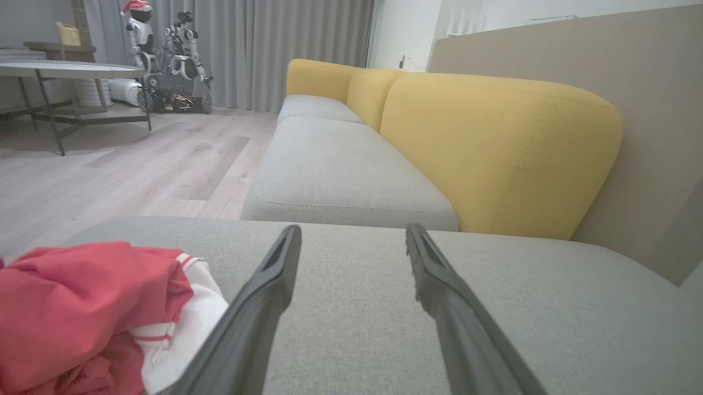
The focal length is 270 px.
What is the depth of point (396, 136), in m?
1.345
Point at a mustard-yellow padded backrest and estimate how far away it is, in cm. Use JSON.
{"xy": [511, 140], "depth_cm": 62.2}
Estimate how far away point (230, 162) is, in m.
1.706
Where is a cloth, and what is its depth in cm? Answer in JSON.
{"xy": [169, 343], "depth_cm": 22.2}
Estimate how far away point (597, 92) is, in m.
0.724
